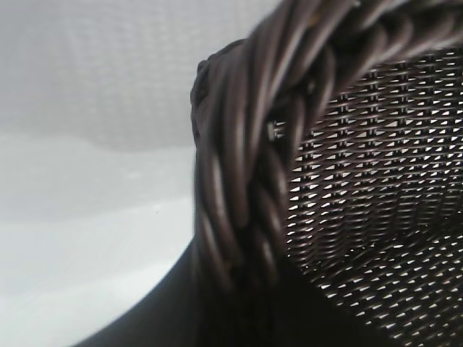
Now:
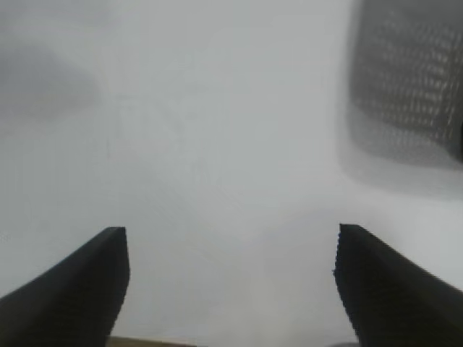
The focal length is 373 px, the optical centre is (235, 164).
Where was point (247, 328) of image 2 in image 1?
out of view
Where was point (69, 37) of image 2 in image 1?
out of view
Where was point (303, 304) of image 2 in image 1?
out of view
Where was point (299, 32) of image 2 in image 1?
out of view
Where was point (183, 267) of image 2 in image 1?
out of view
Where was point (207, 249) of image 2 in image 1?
out of view
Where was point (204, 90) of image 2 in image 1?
out of view
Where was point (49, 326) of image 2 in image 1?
on the gripper
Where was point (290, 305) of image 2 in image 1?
out of view
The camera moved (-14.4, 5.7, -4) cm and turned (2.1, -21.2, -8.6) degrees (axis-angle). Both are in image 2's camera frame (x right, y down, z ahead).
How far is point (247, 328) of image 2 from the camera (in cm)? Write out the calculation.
Same point in image 1: out of view, so can't triangulate
Depth ≈ 36.1 cm
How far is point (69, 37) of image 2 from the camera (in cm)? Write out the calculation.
Same point in image 1: out of view, so can't triangulate
Depth ≈ 31.0 cm
